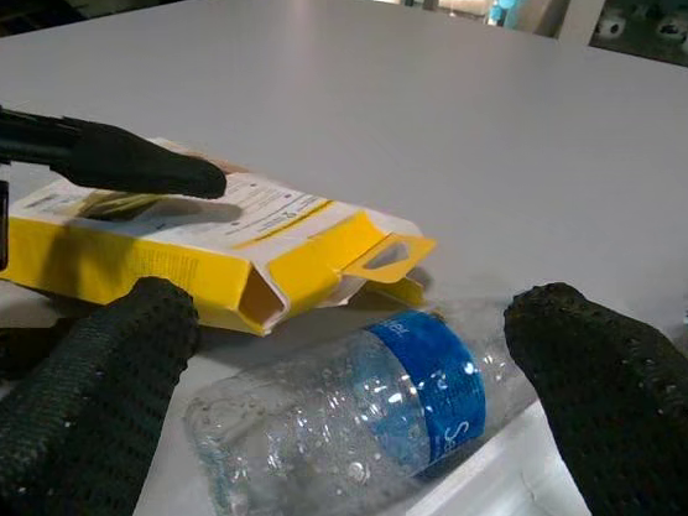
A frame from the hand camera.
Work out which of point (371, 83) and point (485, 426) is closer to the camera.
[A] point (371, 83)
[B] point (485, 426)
[B]
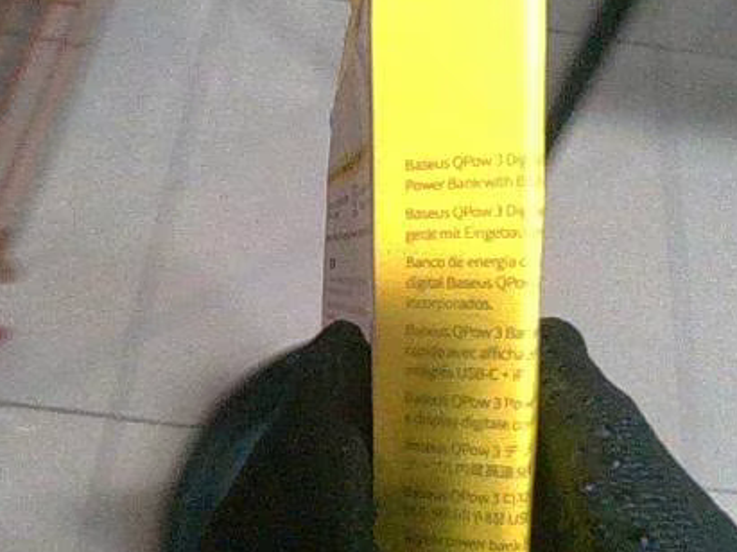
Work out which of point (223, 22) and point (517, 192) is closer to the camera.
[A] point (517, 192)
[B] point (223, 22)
[A]
